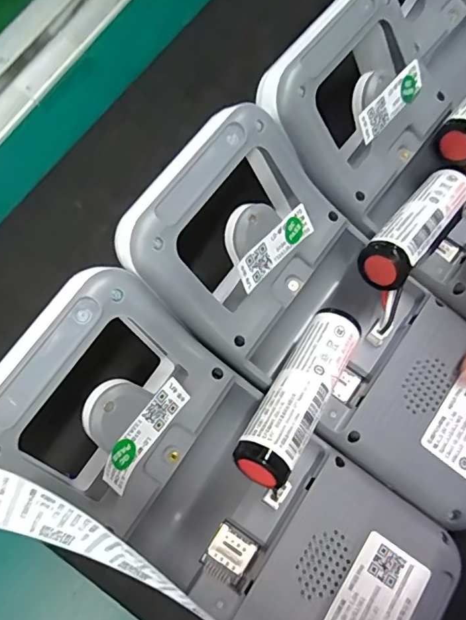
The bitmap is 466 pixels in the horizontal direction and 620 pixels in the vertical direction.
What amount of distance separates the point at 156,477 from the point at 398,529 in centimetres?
8.7

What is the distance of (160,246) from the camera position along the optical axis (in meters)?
0.157

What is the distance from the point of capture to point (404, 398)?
0.608 feet

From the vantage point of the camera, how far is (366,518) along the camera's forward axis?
17.0 cm

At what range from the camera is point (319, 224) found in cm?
19.1

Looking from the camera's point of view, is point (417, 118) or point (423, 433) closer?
point (423, 433)

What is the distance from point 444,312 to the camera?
199 millimetres

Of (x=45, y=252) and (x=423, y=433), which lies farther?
(x=45, y=252)

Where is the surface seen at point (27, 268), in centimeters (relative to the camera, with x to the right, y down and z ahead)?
(-8.9, -1.7, 20.4)

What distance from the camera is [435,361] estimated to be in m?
0.192

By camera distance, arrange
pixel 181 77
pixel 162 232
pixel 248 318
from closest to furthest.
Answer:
pixel 162 232, pixel 248 318, pixel 181 77

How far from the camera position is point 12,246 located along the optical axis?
8.17 inches

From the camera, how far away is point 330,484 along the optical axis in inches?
6.74

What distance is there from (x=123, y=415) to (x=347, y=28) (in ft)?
0.529

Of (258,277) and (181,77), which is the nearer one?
(258,277)

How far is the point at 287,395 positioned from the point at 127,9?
229 millimetres

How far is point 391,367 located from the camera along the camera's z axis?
18.8 centimetres

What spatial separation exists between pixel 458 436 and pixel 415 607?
0.201ft

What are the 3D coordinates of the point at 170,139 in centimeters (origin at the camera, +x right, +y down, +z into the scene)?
(-3.1, -8.1, 23.7)

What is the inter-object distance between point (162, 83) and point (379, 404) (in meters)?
0.180

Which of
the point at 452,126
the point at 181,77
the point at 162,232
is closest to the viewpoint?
the point at 162,232

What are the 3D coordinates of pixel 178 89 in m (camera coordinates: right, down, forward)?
(-0.027, -0.107, 0.243)

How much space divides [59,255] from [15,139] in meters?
0.075
